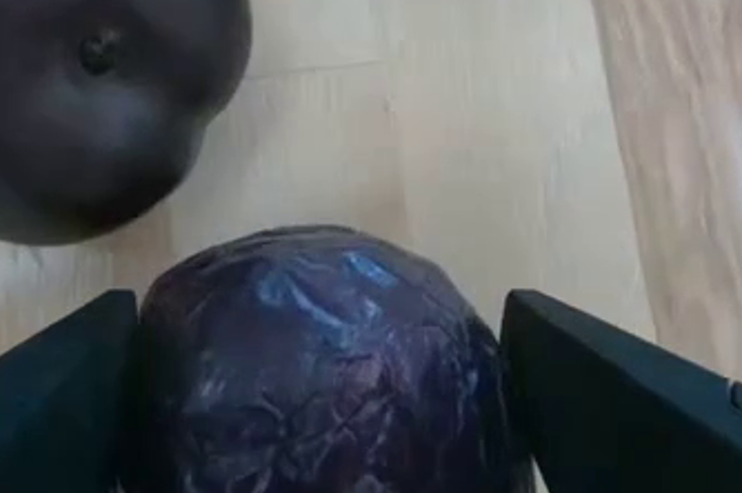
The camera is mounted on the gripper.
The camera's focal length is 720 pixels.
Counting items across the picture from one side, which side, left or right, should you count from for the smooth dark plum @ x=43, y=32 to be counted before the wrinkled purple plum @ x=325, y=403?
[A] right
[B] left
B
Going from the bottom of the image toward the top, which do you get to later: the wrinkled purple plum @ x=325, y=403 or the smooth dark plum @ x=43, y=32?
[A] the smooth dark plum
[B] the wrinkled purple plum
A
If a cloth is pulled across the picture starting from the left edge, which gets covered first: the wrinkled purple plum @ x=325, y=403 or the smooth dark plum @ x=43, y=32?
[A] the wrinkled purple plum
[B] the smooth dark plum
B
